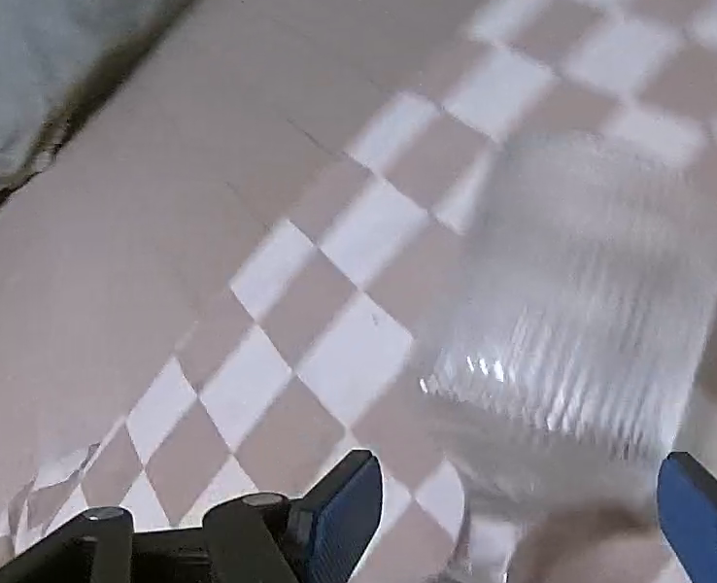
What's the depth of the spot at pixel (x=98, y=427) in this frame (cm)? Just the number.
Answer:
45.0
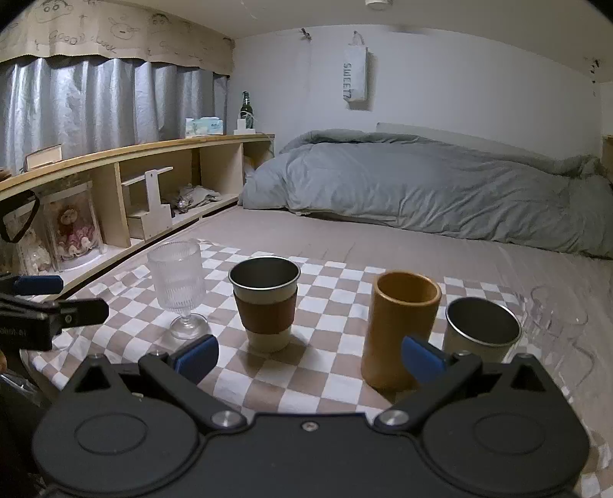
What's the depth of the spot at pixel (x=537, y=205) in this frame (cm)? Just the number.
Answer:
92.2
